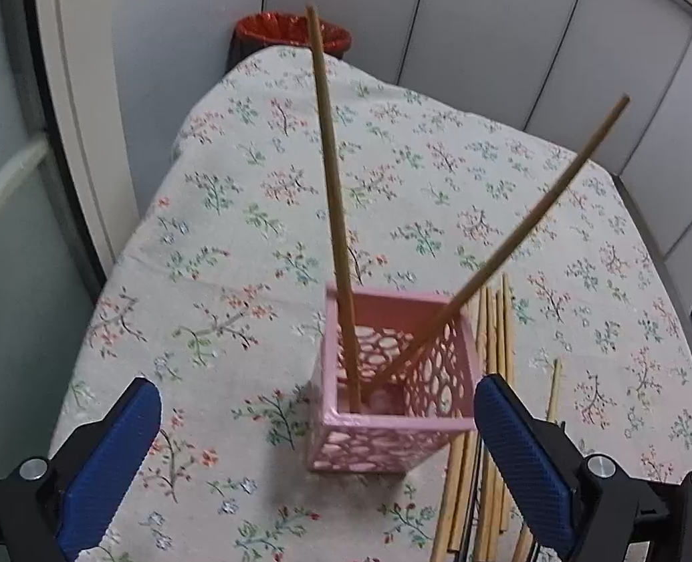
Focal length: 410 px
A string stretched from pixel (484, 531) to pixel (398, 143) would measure 420 millimetres.
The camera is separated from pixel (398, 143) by 481 millimetres.
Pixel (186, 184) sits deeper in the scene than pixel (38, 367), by 95 millimetres.
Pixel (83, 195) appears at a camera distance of 247 millimetres.
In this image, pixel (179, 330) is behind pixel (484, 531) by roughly 55 millimetres.
